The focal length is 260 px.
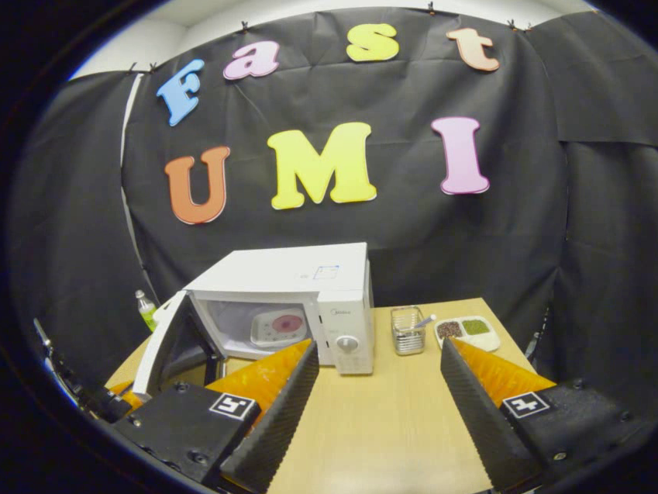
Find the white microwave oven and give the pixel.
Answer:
(294, 304)

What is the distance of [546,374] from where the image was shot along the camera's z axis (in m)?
0.71

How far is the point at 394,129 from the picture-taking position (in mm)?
740

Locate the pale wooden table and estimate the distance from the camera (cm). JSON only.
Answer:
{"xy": [384, 428], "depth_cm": 34.0}

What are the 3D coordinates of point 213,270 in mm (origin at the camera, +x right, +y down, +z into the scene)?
(-334, 73, 655)

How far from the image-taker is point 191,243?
0.96 meters

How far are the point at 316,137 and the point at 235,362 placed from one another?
841 millimetres

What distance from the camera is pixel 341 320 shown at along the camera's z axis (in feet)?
1.44

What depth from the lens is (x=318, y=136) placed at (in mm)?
791

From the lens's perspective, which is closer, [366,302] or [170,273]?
[366,302]

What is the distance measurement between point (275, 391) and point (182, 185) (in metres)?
1.07

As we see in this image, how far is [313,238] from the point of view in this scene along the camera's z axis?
890 mm

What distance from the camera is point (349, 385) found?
47.7cm

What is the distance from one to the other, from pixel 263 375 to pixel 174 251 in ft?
3.69

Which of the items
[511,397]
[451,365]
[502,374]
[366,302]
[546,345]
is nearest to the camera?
[511,397]

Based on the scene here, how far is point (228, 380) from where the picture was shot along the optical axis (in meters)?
0.10

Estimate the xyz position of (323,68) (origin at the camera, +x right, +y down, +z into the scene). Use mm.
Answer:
(-60, -751, 698)

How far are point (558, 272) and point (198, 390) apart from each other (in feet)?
3.99

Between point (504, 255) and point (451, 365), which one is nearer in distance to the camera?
point (451, 365)
